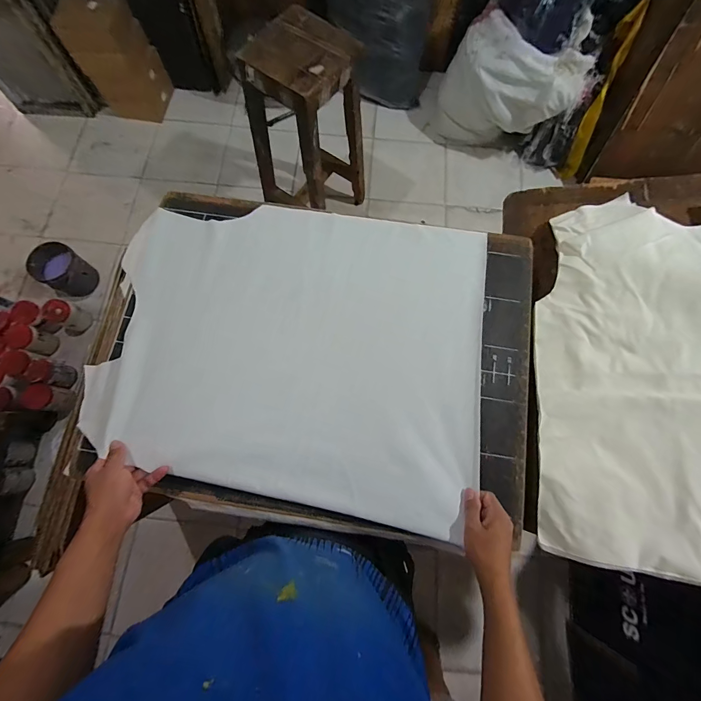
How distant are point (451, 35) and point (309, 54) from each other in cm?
135.8

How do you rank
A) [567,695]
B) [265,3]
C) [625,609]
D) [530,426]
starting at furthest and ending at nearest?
[265,3], [567,695], [625,609], [530,426]

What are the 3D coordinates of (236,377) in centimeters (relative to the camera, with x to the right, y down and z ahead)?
(-21.5, 5.2, 63.1)

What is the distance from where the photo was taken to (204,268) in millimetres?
666

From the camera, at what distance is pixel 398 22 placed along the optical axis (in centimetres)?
166.5

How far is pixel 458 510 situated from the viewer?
20.91 inches

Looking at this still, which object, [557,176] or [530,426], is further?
[557,176]

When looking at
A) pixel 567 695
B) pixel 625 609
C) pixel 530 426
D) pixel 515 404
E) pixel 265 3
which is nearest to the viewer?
pixel 515 404

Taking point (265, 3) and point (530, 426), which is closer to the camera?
point (530, 426)

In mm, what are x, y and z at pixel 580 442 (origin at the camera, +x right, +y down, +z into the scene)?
(428, 170, 620)

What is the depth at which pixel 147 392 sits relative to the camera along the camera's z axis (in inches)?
23.16

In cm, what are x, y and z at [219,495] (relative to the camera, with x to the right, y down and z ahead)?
(-22.4, 24.6, 56.8)

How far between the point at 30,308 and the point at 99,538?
1479 millimetres

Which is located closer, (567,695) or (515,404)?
(515,404)

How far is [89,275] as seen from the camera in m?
1.504

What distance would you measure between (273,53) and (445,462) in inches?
49.47

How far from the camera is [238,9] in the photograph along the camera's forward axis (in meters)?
1.658

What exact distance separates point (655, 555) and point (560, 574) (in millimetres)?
1020

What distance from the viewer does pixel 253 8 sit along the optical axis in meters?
1.606

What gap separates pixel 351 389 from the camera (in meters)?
0.624

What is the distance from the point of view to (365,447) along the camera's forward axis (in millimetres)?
592

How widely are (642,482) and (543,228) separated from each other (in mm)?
572

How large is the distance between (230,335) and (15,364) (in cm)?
135.9
